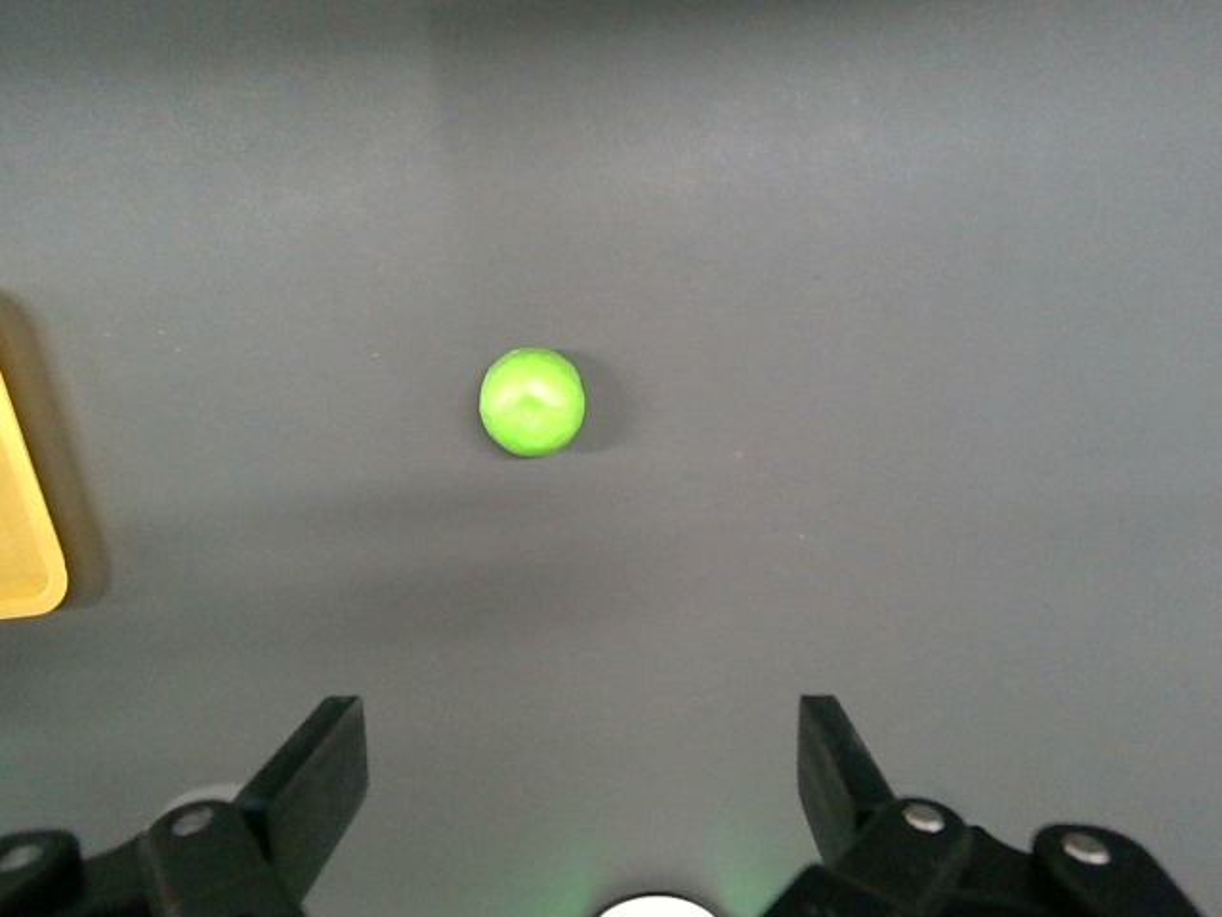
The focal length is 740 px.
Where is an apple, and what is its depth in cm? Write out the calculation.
Position in the image: (533, 402)
Endpoints: (478, 403), (587, 403)
Apparent span = 587 − 478 = 109 px
True span ≈ 7.6 cm
Depth = focal length × true span / apparent span = 740 × 7.6 / 109 = 51.6 cm
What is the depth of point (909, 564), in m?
0.61
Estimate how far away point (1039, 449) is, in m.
0.58
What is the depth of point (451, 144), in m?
0.53
